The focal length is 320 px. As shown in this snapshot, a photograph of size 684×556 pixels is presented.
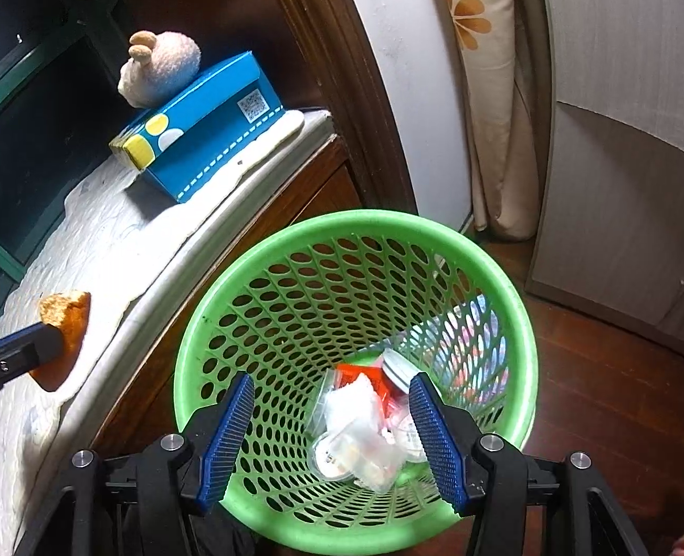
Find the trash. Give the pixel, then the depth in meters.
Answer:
(360, 430), 0.336 meters

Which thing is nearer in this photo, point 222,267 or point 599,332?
point 222,267

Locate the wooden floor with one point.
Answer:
(618,393)

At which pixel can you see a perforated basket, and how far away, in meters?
(497, 283), 0.216 meters

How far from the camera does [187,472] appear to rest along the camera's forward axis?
62 millimetres

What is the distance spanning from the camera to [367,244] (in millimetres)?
307

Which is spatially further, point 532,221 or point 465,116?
point 532,221

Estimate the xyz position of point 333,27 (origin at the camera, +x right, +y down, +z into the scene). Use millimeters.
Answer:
(-6, -251, 251)

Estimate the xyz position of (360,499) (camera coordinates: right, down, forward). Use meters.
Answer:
(0.020, 0.207, 0.252)

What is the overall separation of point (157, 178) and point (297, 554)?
75.7cm

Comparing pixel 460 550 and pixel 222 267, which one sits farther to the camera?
pixel 460 550

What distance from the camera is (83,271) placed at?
32.1 cm

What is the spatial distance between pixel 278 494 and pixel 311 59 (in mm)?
389

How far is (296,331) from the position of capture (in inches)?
14.15

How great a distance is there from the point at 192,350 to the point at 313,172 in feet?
0.709

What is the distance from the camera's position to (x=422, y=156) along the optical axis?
509mm

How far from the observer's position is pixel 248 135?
0.989 ft

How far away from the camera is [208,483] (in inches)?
2.42

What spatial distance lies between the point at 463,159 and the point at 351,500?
687mm

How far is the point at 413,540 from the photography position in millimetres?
130
